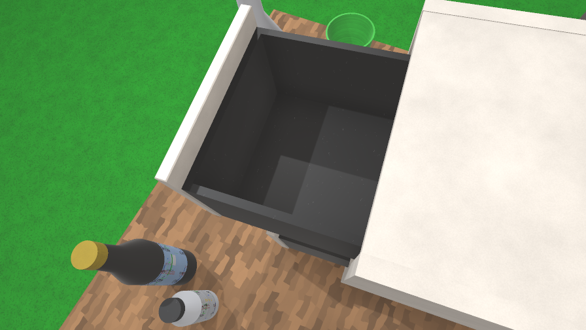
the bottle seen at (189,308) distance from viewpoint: 0.427 metres
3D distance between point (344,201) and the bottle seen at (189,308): 0.257 metres
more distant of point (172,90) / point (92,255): Point (172,90)
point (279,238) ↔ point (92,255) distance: 0.213 metres
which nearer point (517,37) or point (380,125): Point (517,37)
